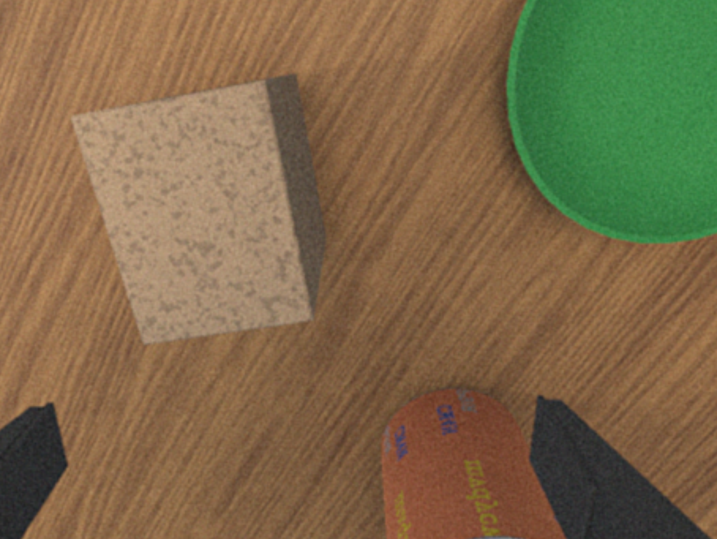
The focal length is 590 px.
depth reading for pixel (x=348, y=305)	29.1 centimetres
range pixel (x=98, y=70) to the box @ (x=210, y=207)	12.3 centimetres
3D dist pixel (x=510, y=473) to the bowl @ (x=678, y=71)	17.8 centimetres
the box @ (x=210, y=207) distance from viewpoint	17.7 centimetres
